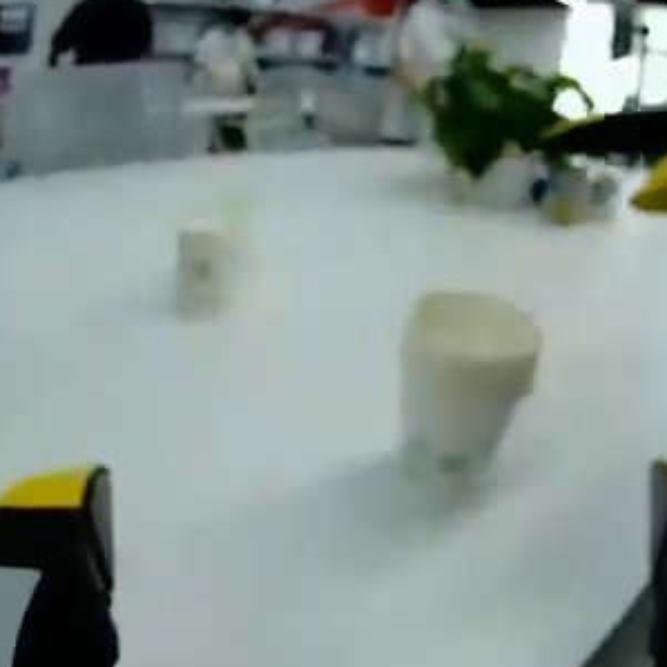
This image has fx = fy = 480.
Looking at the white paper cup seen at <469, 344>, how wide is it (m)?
0.065
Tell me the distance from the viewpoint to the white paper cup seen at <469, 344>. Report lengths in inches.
8.9
